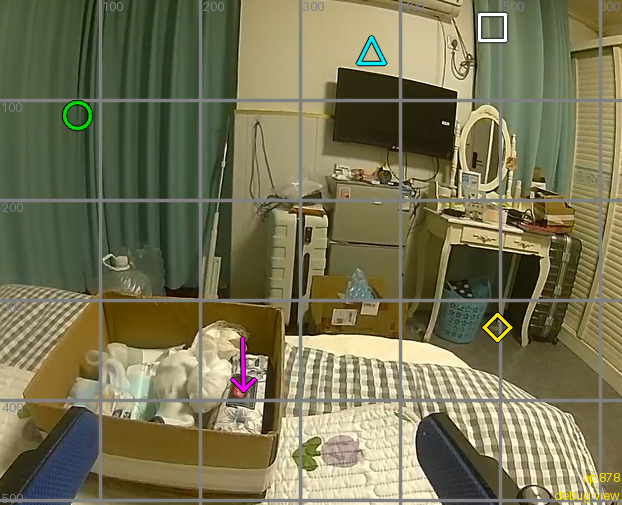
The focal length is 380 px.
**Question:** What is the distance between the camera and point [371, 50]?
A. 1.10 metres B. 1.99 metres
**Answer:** B. 1.99 metres

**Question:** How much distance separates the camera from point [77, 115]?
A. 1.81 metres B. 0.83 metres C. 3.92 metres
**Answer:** A. 1.81 metres

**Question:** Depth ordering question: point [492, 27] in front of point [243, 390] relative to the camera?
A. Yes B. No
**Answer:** B. No

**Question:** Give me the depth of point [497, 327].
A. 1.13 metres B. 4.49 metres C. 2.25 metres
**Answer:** C. 2.25 metres

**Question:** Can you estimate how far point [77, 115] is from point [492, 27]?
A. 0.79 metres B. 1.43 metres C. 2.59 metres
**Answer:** C. 2.59 metres

